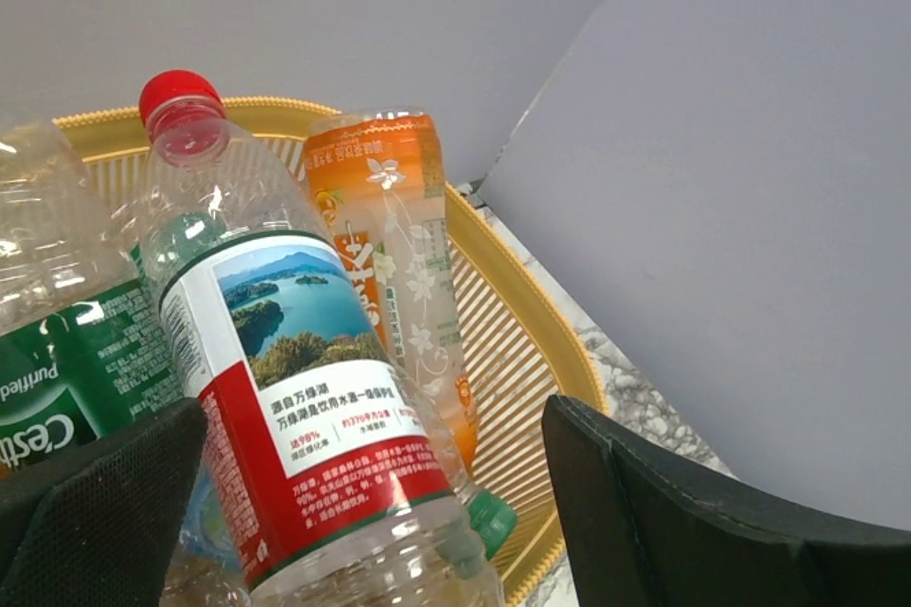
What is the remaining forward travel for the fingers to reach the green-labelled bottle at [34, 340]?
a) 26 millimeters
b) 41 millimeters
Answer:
a)
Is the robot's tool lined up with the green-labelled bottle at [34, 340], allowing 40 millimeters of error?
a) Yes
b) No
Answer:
b)
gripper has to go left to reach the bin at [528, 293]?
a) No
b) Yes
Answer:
a)
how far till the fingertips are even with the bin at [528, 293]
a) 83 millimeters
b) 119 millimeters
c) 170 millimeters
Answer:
b)
